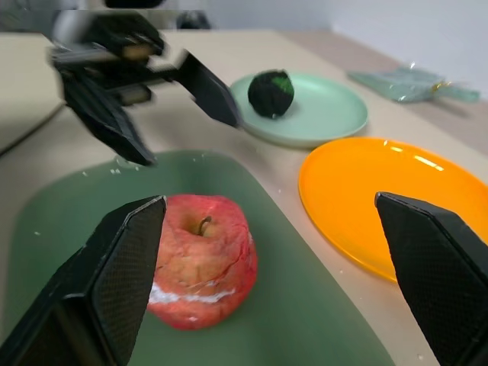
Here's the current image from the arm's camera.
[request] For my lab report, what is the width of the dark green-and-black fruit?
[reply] ~61 millimetres
